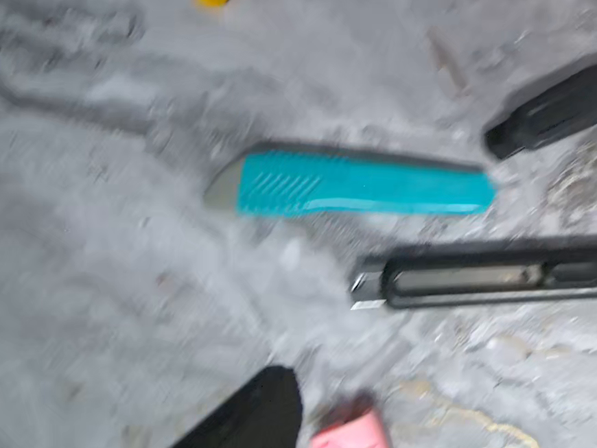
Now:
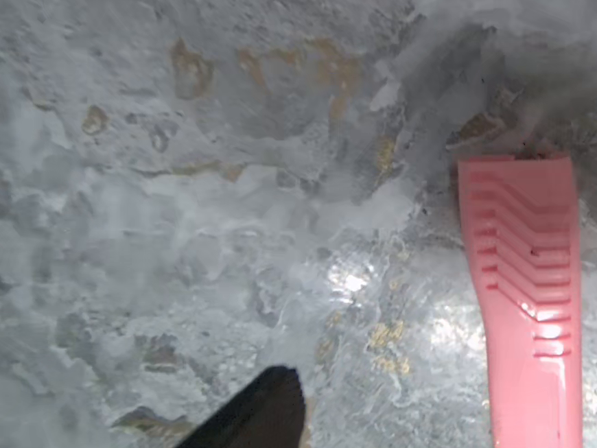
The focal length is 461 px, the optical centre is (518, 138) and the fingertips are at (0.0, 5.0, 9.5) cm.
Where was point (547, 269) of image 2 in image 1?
out of view
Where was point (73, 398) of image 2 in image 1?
out of view
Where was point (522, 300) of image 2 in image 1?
out of view
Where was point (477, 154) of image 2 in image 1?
[324, 425]
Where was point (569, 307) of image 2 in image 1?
out of view
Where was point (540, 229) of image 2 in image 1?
out of view
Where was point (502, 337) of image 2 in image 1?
out of view
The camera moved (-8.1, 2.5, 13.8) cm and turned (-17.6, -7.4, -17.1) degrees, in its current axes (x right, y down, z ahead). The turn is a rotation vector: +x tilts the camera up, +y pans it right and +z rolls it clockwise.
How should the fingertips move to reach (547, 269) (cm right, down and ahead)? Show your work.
Match in image 1: out of view, so can't triangulate
Depth ≈ 13.1 cm
Right of the camera ≈ 0.8 cm
Down from the camera ≈ 3.5 cm
Offset = (right, down, depth) − fingertips = (0.8, 3.5, 13.1) − (0.0, 5.0, 9.5) = (0.8, -1.5, 3.6) cm
Between the fingers? no
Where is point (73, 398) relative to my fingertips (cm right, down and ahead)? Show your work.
Match in image 1: out of view, so can't triangulate
Depth ≈ 14.9 cm
Right of the camera ≈ -14.4 cm
Down from the camera ≈ 7.9 cm
Offset = (right, down, depth) − fingertips = (-14.4, 7.9, 14.9) − (0.0, 5.0, 9.5) = (-14.4, 2.9, 5.4) cm
Between the fingers? no
